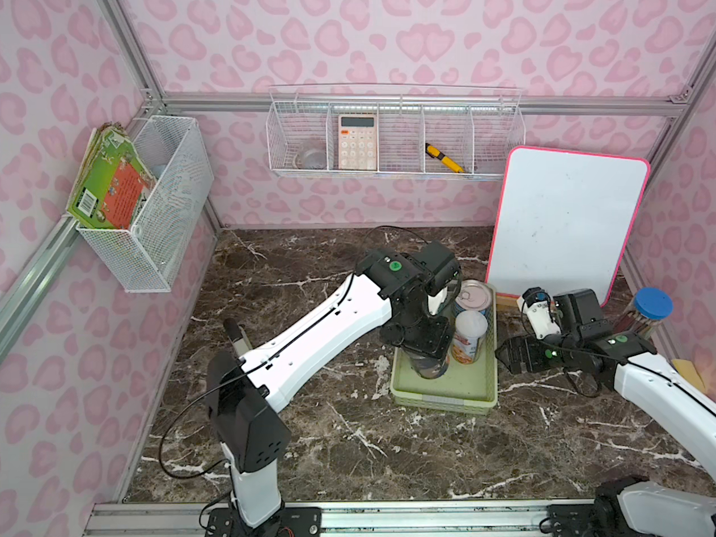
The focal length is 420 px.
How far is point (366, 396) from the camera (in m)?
0.911
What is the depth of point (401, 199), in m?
1.210
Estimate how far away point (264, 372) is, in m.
0.458
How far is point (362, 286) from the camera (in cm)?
52.2
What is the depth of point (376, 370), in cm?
94.8
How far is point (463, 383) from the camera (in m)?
0.926
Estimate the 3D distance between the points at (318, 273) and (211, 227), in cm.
37.4
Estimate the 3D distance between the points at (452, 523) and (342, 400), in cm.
31.4
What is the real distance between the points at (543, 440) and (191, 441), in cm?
71.1
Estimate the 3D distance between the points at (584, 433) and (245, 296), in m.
0.840
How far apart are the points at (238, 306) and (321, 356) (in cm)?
66.0
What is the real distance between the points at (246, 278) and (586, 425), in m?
0.878
